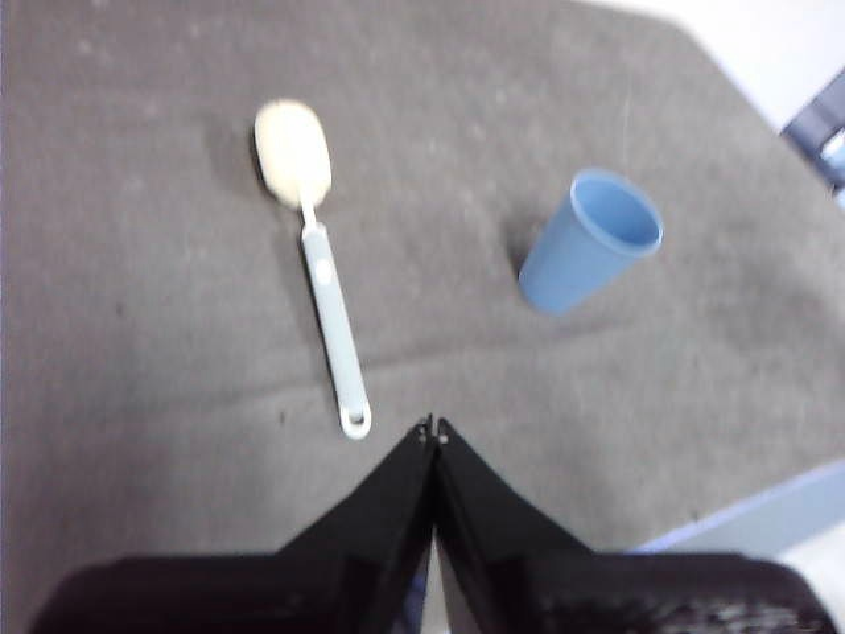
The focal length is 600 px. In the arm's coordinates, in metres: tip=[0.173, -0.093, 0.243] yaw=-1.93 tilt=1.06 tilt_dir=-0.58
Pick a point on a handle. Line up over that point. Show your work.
Handle: pixel (353, 406)
Where the gripper would land: below the image
Error right in the image ≈ 0.034 m
Error up in the image ≈ 0.135 m
Image right, in the arm's axes = (cos(yaw), sin(yaw)) = (cos(-1.93), sin(-1.93)) = (-0.352, -0.936)
Image up, in the arm's axes = (-sin(yaw), cos(yaw)) = (0.936, -0.352)
Move = error right × image right + error up × image up = 0.034 × (-0.352, -0.936) + 0.135 × (0.936, -0.352) = (0.114, -0.079) m
Target = tip + move = (0.173, -0.093) + (0.114, -0.079) = (0.287, -0.172) m
Distance to move = √(0.114² + (-0.079)²) = 0.139 m
Lined up before moving (within 0.02 m)? 0.139 ≥ 0.02, so no
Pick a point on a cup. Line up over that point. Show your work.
Cup: pixel (585, 254)
Where the gripper would land: below the image
Error right in the image ≈ 0.185 m
Error up in the image ≈ 0.258 m
Image right, in the arm's axes = (cos(yaw), sin(yaw)) = (cos(-1.93), sin(-1.93)) = (-0.352, -0.936)
Image up, in the arm's axes = (-sin(yaw), cos(yaw)) = (0.936, -0.352)
Move = error right × image right + error up × image up = 0.185 × (-0.352, -0.936) + 0.258 × (0.936, -0.352) = (0.176, -0.264) m
Target = tip + move = (0.173, -0.093) + (0.176, -0.264) = (0.349, -0.357) m
Distance to move = √(0.176² + (-0.264)²) = 0.317 m
Lined up before moving (within 0.02 m)? 0.317 ≥ 0.02, so no
